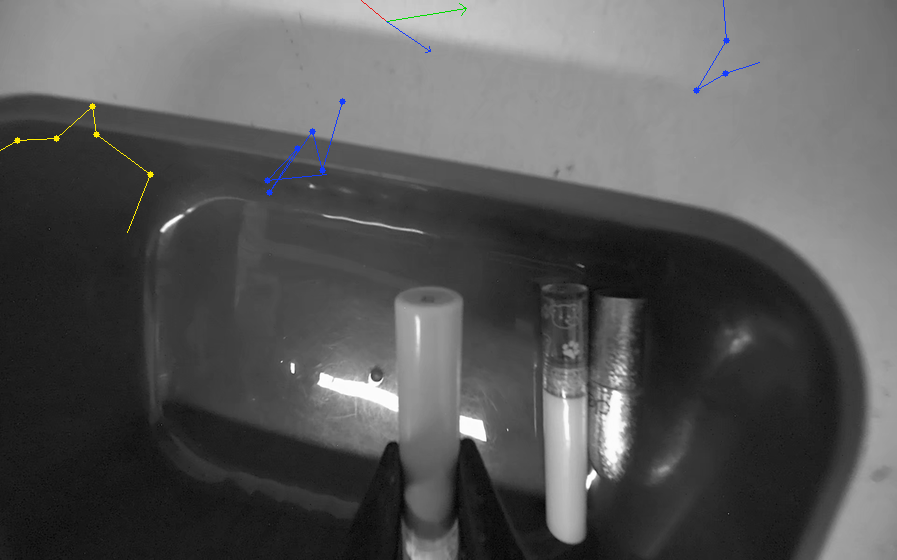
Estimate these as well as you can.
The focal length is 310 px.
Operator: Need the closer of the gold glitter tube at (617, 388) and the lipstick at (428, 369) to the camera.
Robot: lipstick
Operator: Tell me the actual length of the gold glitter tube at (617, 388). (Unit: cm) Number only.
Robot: 7.3
